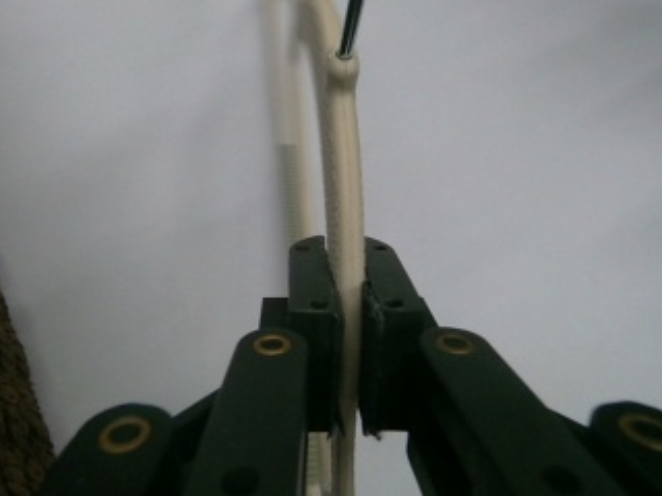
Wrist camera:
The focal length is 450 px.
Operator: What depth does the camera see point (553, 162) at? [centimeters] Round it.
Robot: 27 cm
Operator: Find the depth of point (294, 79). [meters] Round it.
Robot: 0.26 m
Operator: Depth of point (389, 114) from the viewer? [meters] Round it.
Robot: 0.26 m
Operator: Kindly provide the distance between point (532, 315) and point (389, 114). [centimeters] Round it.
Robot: 13 cm
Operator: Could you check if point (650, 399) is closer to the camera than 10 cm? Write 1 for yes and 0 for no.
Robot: 0
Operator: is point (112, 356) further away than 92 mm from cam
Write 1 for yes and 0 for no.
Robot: 1
